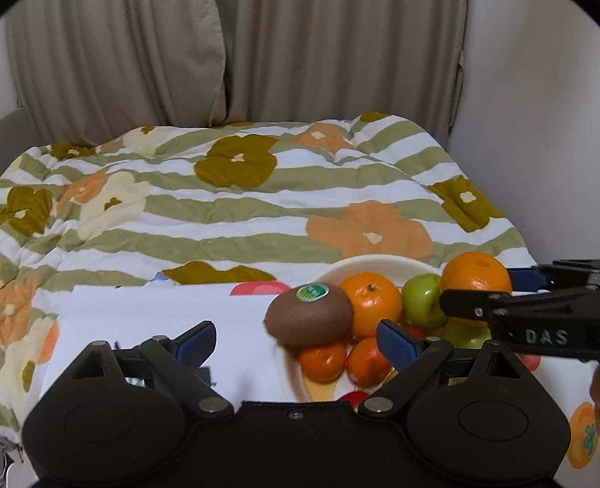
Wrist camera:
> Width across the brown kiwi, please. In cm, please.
4.3
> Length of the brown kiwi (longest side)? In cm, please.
6.5
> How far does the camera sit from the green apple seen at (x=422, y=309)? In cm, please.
22.1
